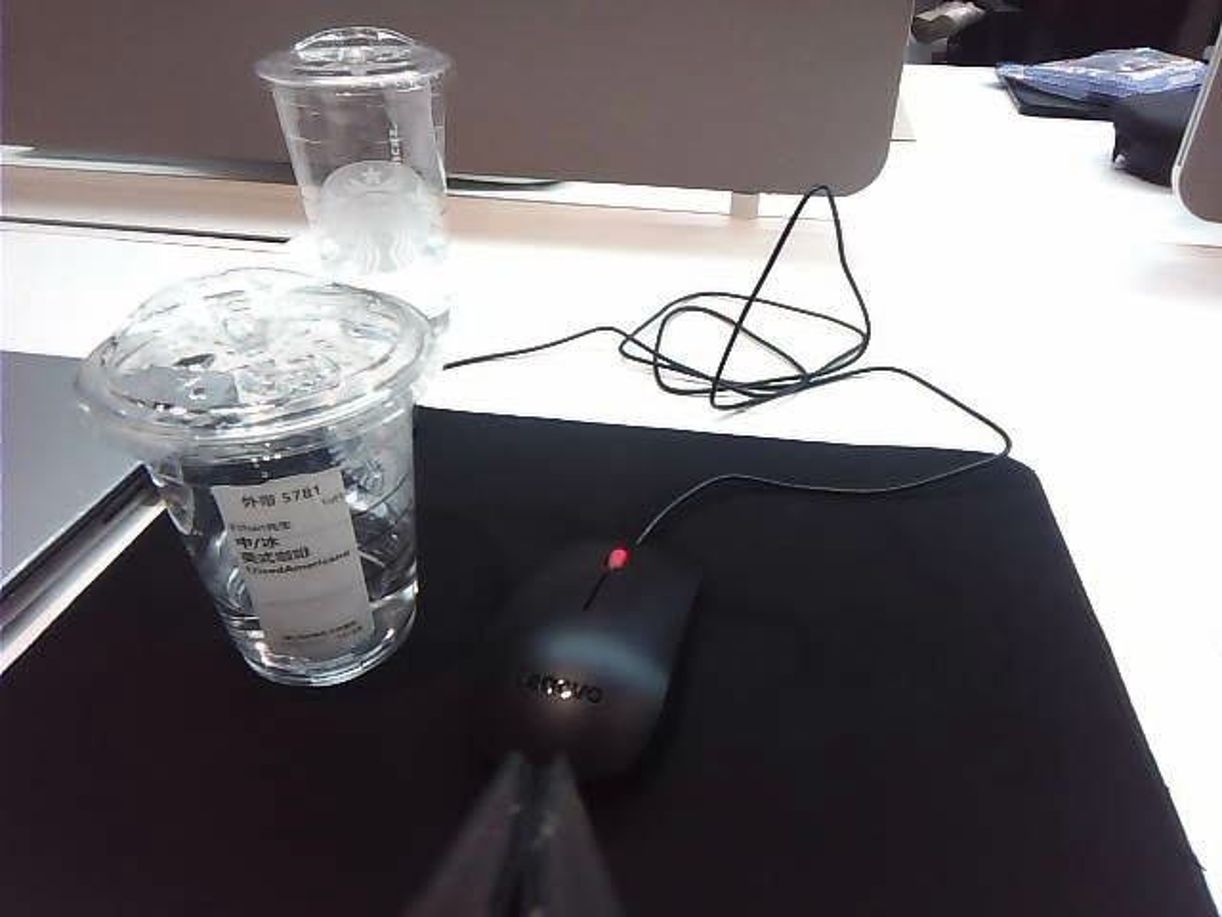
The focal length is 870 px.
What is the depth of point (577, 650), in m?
0.254
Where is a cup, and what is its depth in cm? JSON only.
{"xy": [260, 390], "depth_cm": 22.6}
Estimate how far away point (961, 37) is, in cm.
308.1
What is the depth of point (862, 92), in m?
0.607
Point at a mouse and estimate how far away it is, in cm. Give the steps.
Location: (587, 635)
Opposite edges: (493, 628), (671, 679)
Size in pixels = √((671 − 493)² + (679 − 628)²) = 185 px
Real size ≈ 5.7 cm
Depth = focal length × real size ÷ size in pixels = 870 × 5.7 ÷ 185 = 26.8 cm
